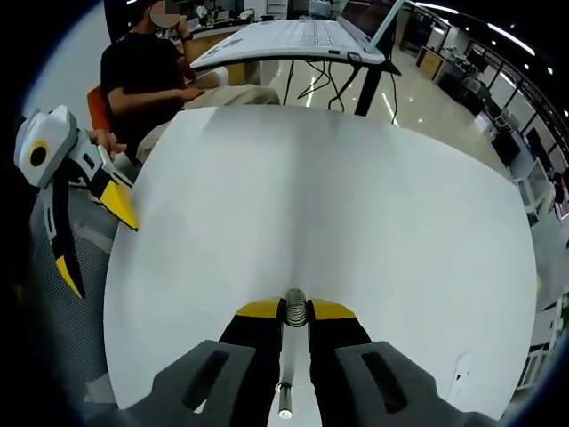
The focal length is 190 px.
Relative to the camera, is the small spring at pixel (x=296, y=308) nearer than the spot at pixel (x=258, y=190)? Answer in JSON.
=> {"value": true}
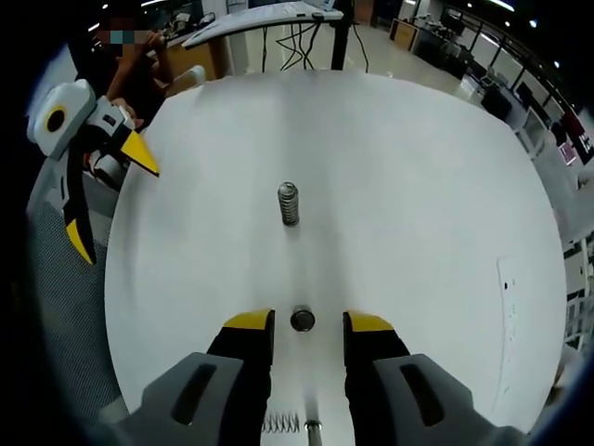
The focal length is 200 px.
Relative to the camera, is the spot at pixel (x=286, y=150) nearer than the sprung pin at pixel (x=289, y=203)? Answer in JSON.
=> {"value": false}
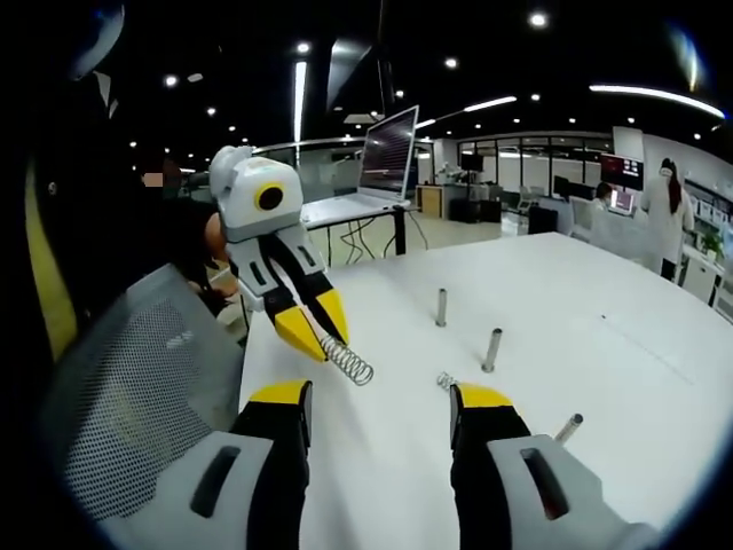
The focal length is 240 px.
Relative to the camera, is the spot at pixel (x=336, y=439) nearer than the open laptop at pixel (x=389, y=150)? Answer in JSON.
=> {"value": true}
